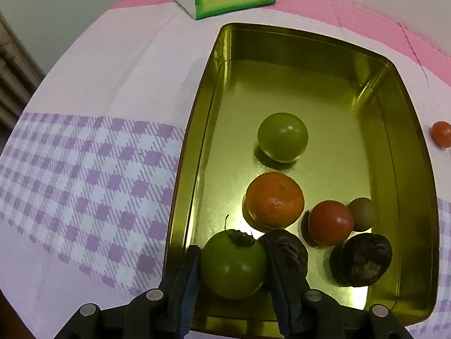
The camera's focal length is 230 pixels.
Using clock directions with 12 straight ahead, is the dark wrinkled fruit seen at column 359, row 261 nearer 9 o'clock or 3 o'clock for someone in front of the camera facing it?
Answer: 9 o'clock
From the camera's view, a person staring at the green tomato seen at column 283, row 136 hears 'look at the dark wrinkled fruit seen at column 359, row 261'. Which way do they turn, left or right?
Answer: right
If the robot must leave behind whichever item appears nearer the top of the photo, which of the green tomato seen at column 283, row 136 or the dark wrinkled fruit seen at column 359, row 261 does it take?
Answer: the dark wrinkled fruit
